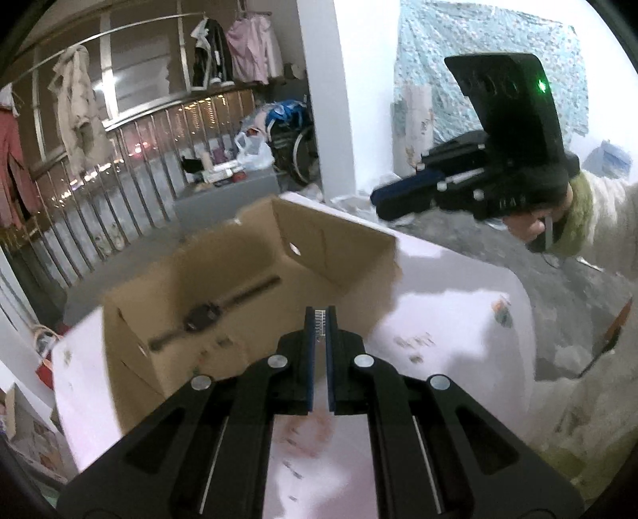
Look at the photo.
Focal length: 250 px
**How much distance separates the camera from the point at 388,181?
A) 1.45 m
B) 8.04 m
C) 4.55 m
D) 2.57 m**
A) 1.45 m

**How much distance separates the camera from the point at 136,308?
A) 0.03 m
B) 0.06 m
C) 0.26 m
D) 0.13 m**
C) 0.26 m

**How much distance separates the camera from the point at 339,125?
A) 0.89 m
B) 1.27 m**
B) 1.27 m

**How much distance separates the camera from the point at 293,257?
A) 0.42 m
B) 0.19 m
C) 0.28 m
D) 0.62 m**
A) 0.42 m

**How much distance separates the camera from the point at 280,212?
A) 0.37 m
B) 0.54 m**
A) 0.37 m

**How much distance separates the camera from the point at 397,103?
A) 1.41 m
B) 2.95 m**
A) 1.41 m

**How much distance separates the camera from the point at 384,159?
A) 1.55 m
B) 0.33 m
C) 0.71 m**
A) 1.55 m

